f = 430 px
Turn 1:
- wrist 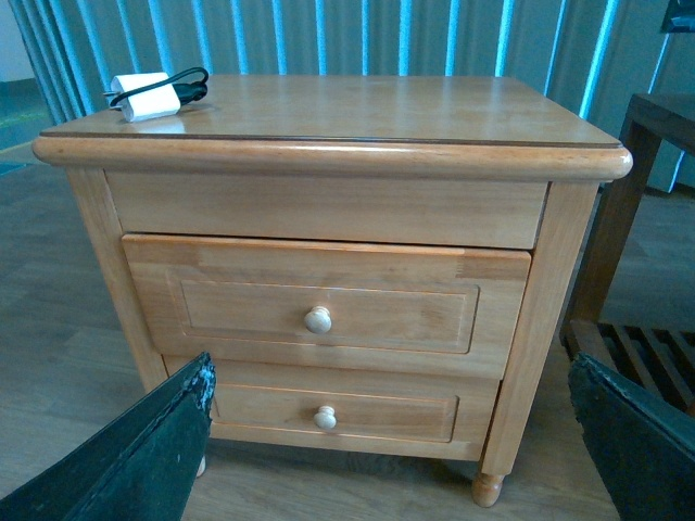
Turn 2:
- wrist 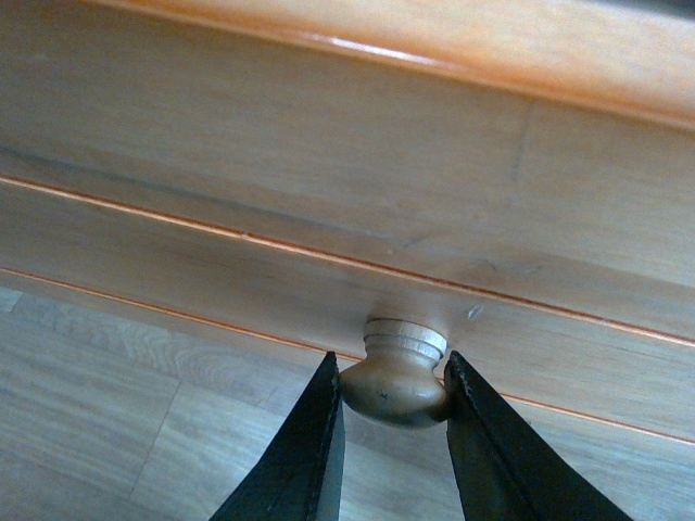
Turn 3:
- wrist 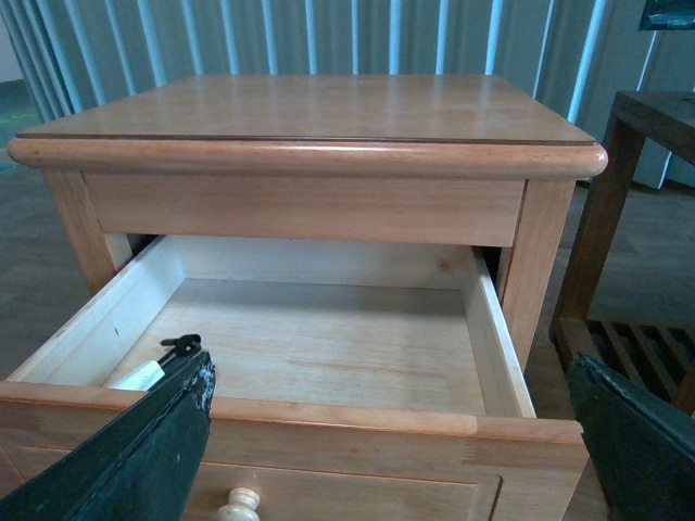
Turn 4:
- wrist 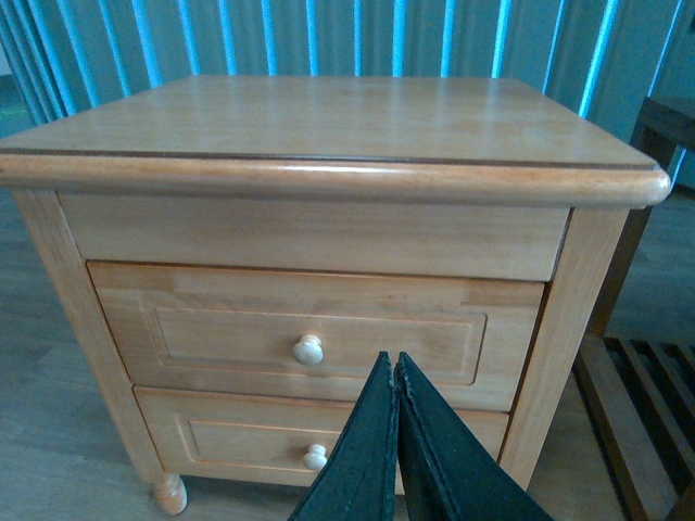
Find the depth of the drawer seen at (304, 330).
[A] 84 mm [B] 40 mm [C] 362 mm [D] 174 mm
C
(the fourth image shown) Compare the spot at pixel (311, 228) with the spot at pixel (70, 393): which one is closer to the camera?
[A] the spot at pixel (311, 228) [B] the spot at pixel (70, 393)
A
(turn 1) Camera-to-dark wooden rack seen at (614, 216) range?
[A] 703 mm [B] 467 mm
A
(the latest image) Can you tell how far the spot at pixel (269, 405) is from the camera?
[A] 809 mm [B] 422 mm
B
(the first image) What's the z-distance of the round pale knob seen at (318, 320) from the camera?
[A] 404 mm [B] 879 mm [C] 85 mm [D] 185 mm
A
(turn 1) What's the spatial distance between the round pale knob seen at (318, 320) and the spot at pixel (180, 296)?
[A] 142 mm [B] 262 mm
A
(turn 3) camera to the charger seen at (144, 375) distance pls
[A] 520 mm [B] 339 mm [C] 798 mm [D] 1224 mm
B
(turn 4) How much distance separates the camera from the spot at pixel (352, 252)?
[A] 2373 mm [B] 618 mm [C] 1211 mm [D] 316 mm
D
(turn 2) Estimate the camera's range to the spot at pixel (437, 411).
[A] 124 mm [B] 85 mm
B
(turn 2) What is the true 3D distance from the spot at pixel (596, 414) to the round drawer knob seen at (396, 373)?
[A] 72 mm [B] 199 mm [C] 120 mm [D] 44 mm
A
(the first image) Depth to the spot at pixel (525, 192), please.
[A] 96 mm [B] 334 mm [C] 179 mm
B
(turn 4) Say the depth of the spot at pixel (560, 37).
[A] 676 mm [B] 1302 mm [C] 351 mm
B
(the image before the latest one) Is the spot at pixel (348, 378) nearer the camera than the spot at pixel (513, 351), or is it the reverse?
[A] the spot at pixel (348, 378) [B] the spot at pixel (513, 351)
B
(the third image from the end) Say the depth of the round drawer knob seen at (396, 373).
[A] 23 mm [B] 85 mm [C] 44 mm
B
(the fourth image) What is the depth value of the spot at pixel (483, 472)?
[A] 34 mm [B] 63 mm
B
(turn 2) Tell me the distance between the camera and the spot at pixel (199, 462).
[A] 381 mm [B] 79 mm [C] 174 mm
A
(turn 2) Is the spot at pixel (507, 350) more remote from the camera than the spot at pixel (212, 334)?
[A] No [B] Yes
A
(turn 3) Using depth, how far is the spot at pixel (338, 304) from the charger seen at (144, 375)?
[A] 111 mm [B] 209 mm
B
